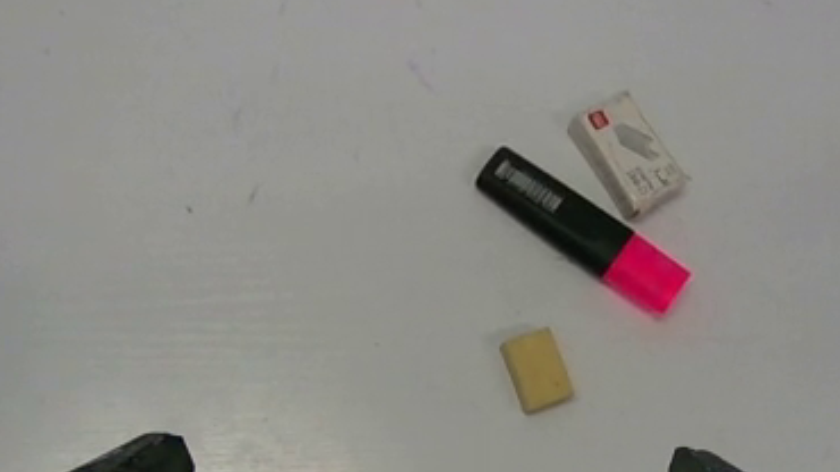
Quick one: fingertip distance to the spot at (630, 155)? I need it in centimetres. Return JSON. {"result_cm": 29.6}
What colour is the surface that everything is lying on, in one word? White
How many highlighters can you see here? There is one highlighter.
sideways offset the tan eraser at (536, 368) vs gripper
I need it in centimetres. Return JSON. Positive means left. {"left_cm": -3.8}
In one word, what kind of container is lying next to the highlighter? Box
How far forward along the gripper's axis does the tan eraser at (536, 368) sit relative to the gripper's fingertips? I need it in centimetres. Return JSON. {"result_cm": 16.1}
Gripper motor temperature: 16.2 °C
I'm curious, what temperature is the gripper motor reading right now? 16.2 °C
